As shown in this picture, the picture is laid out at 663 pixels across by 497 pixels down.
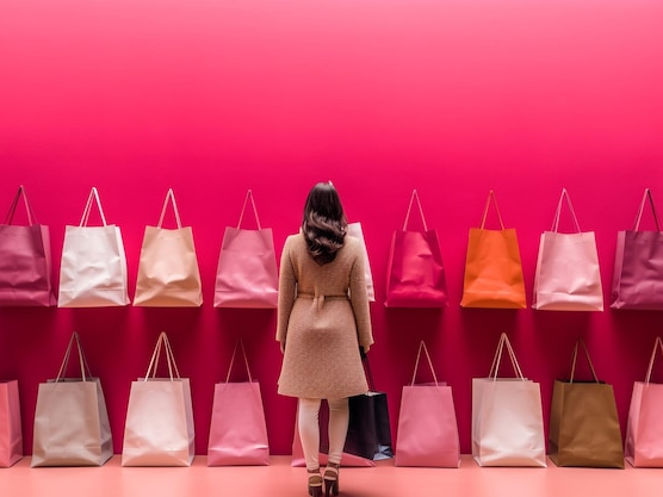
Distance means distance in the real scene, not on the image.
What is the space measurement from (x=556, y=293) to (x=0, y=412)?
11.6ft

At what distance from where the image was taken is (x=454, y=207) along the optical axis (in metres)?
4.43

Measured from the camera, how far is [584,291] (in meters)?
4.07

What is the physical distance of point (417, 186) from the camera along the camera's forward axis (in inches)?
174

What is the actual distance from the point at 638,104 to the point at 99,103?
11.9 ft

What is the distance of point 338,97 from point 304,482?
246cm

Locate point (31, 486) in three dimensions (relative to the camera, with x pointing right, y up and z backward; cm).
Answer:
(-166, -132, -363)

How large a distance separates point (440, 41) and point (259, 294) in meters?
2.11

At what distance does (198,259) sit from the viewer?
4.40 metres

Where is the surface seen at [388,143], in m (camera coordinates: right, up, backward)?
(0.38, 0.71, -4.43)

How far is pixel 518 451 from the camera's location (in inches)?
159

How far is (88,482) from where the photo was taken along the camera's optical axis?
372 cm

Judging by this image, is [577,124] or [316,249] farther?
[577,124]

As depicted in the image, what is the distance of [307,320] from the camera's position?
11.1 ft

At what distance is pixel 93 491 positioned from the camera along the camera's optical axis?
3544 mm

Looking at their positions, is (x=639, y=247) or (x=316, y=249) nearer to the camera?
(x=316, y=249)

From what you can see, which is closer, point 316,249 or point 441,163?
point 316,249

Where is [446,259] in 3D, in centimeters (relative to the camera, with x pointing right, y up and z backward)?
(77, -7, -442)

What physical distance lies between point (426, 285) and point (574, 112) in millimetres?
1592

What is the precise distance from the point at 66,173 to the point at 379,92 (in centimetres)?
217

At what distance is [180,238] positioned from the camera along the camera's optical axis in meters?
4.09
